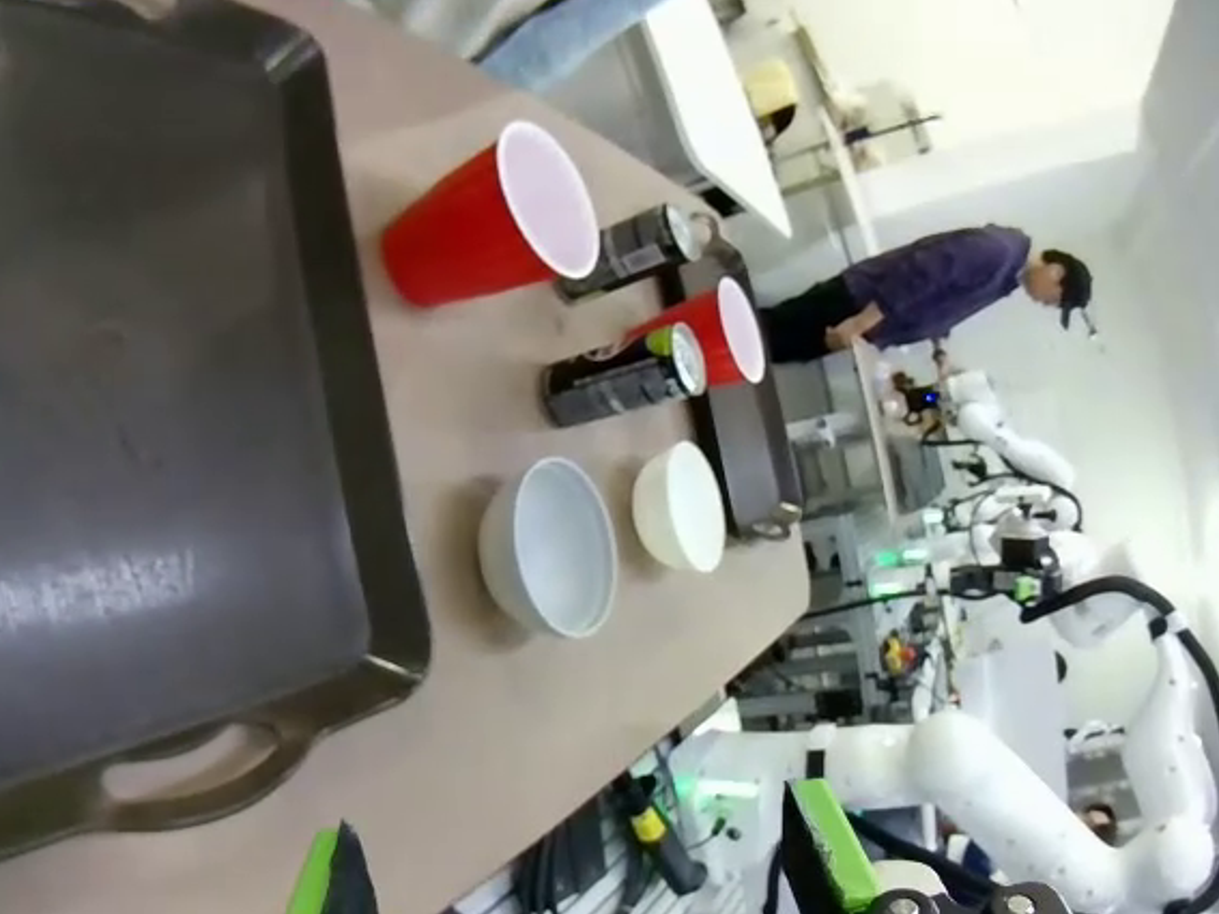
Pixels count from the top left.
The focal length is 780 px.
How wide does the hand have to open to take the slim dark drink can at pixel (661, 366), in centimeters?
about 4.4 centimeters
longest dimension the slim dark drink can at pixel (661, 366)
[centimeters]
about 11.9 centimeters
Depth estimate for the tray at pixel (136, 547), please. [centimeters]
about 28.8 centimeters
